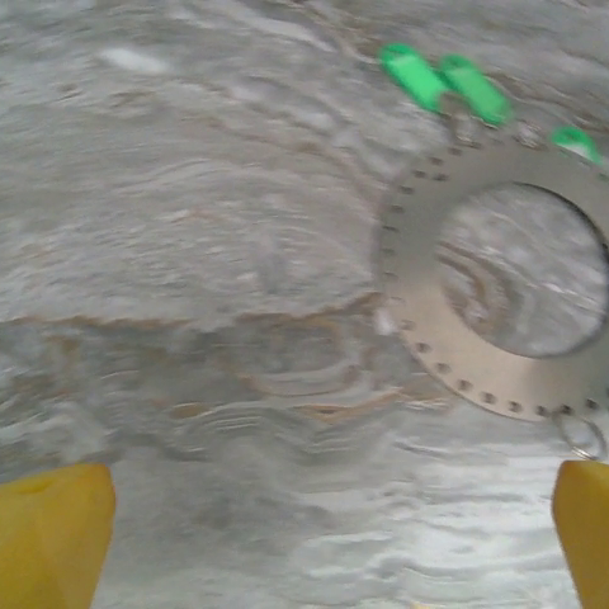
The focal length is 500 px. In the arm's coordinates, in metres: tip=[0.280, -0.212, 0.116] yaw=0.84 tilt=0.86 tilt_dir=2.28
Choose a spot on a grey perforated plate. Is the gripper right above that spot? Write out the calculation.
Grey perforated plate: pixel (509, 383)
Spot straight below the gripper: (292, 504)
Offset right in the image ≈ 0.090 m
Offset up in the image ≈ 0.047 m
Image right, in the arm's axes = (cos(yaw), sin(yaw)) = (cos(0.84), sin(0.84)) = (0.667, 0.745)
Image up, in the arm's axes = (-sin(yaw), cos(yaw)) = (-0.745, 0.667)
Move = offset right × image right + offset up × image up = 0.090 × (0.667, 0.745) + 0.047 × (-0.745, 0.667) = (0.025, 0.098) m
Target = tip + move = (0.280, -0.212) + (0.025, 0.098) = (0.305, -0.114) m
Distance to move = √(0.025² + 0.098²) = 0.101 m
Lined up (within 0.02 m)? 0.101 ≥ 0.02, so no
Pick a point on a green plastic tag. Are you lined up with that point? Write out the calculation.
Green plastic tag: pixel (404, 64)
Spot straight below the gripper: (292, 504)
Offset right in the image ≈ 0.052 m
Offset up in the image ≈ 0.215 m
Image right, in the arm's axes = (cos(yaw), sin(yaw)) = (cos(0.84), sin(0.84)) = (0.667, 0.745)
Image up, in the arm's axes = (-sin(yaw), cos(yaw)) = (-0.745, 0.667)
Move = offset right × image right + offset up × image up = 0.052 × (0.667, 0.745) + 0.215 × (-0.745, 0.667) = (-0.125, 0.182) m
Target = tip + move = (0.280, -0.212) + (-0.125, 0.182) = (0.155, -0.030) m
Distance to move = √((-0.125)² + 0.182²) = 0.221 m
Lined up (within 0.02 m)? 0.221 ≥ 0.02, so no
